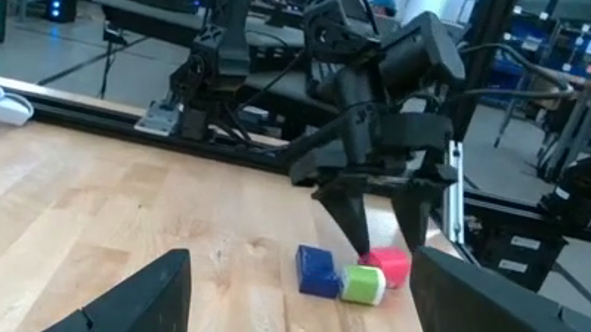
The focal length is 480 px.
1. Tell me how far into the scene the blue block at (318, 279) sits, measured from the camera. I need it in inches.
The estimated depth of the blue block at (318, 279) from the camera is 16.9 in.
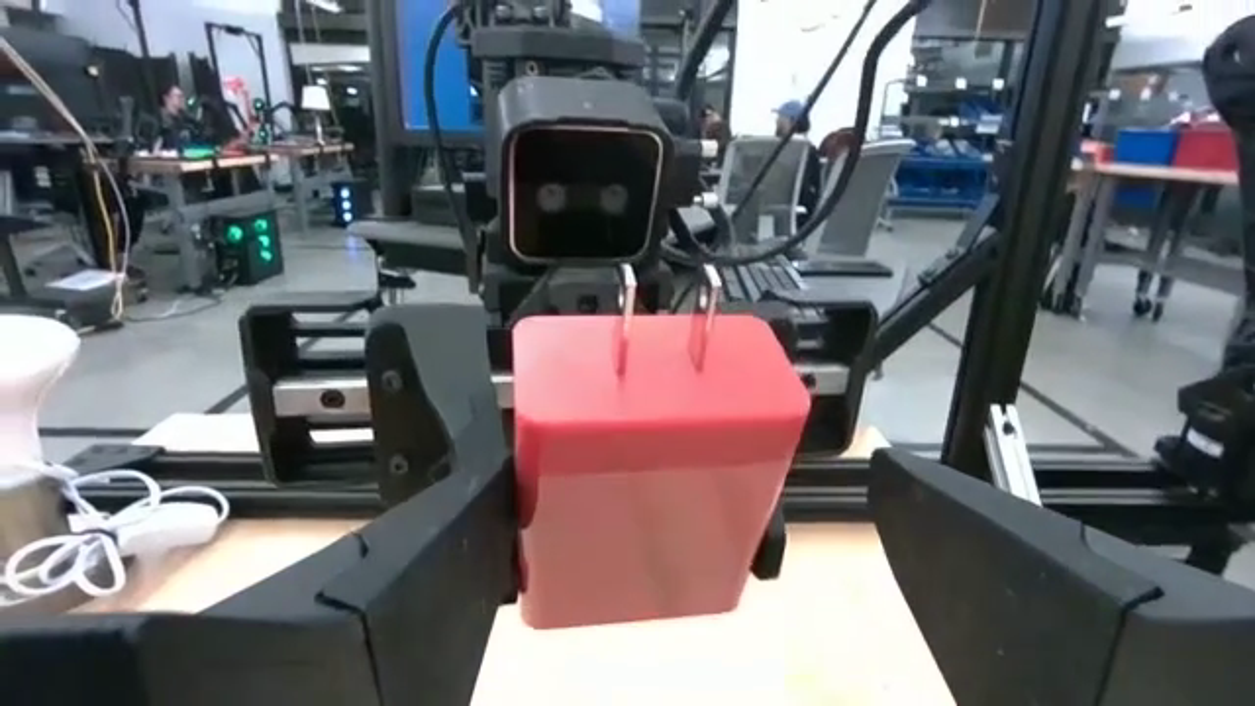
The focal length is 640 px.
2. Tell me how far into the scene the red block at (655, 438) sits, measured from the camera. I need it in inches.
The estimated depth of the red block at (655, 438) from the camera is 3.8 in.
